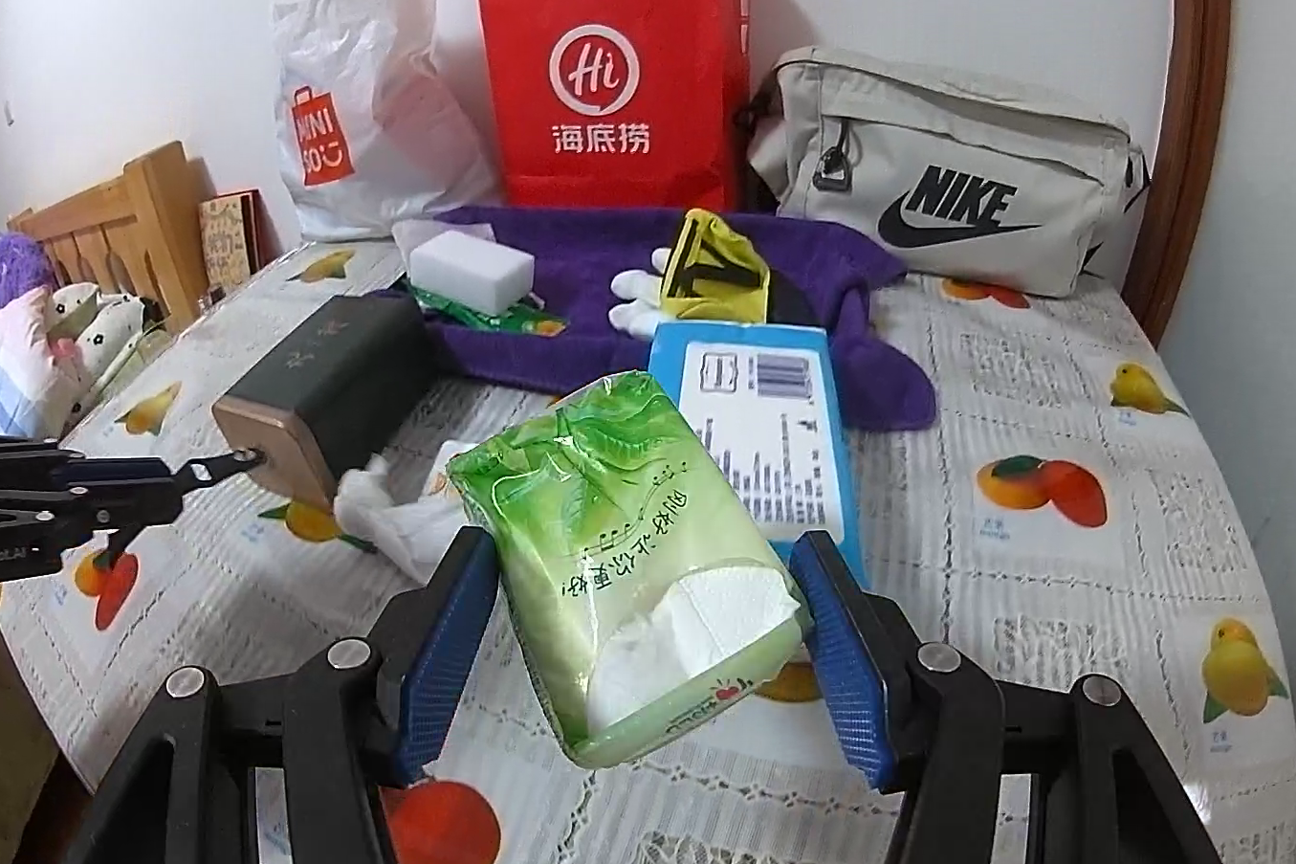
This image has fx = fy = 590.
### How much jaw opening does the green plastic-wrapped tissue pack require? Give it in inches. Roughly is fine.
Something like 2 inches.

### How do the plastic bag seen at (380,145) and the green plastic-wrapped tissue pack compare, which is closer to the camera?
the green plastic-wrapped tissue pack

